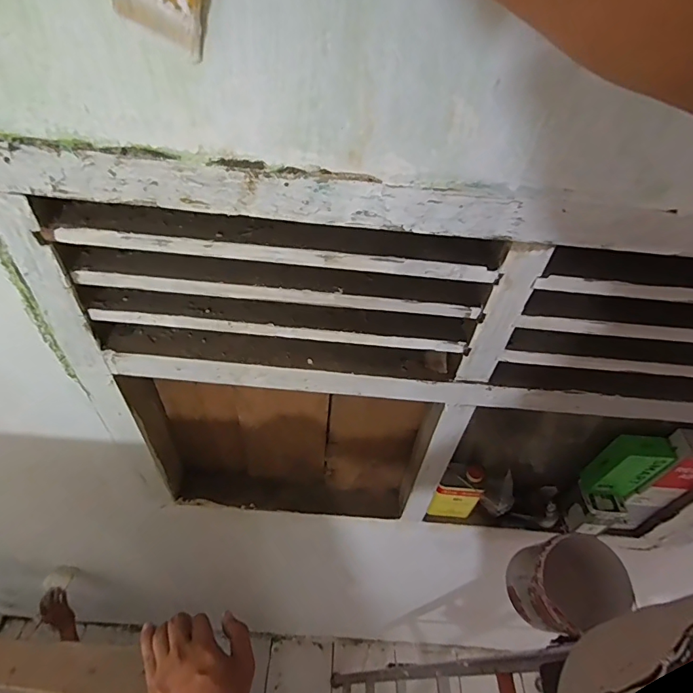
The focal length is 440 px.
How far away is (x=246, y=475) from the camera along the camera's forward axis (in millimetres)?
1122

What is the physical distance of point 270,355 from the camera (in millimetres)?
693

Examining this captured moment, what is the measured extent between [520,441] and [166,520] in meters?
1.693

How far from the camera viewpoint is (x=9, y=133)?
44.1cm

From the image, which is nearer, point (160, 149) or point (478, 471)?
point (160, 149)

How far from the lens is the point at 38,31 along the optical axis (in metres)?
0.375

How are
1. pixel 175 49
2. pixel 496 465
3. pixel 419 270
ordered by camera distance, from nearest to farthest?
pixel 175 49 < pixel 419 270 < pixel 496 465

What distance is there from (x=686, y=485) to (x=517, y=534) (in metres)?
0.401

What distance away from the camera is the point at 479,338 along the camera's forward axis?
63.0 cm

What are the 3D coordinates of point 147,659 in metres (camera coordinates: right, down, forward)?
(-0.212, 0.334, 0.466)

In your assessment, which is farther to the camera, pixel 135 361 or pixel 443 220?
pixel 135 361

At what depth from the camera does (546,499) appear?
110.9 cm

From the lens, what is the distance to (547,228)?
0.489 meters

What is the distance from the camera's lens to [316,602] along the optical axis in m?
2.404

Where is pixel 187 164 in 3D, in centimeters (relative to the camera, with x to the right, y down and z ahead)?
(-16.6, -18.9, 45.4)

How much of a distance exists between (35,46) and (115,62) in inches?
2.66

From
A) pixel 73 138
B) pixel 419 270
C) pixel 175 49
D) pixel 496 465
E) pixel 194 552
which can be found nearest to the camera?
pixel 175 49

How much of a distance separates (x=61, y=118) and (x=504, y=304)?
537 mm

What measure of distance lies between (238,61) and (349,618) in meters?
2.653

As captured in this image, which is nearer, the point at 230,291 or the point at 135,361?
the point at 230,291

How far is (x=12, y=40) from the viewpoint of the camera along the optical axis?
37.9 centimetres

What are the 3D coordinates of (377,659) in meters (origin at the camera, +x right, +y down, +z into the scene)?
(0.164, 1.656, 2.311)

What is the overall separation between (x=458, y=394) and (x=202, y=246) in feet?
1.466
